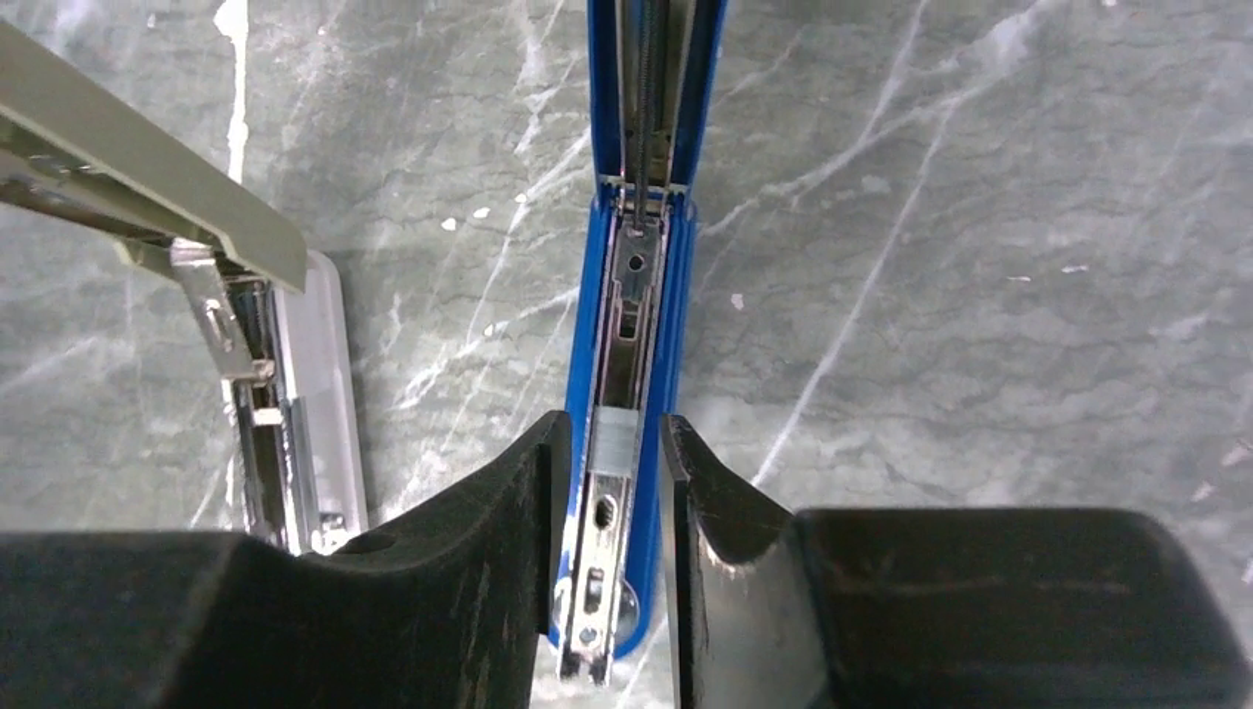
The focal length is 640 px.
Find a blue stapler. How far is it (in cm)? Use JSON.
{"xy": [650, 36], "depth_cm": 10.8}
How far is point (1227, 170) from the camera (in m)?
0.191
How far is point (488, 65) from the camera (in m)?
0.195
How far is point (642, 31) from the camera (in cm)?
10.8
